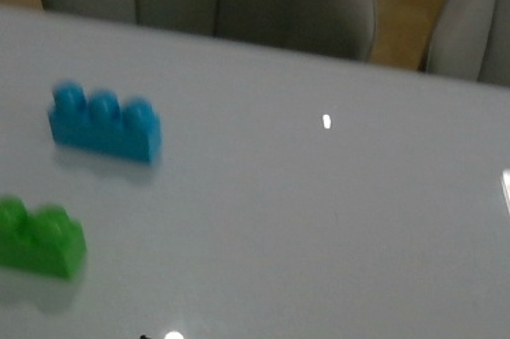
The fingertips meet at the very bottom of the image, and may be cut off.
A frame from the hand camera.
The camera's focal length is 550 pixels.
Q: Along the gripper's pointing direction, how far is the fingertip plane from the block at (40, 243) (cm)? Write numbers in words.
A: twenty-five centimetres
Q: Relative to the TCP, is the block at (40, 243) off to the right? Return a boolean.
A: false
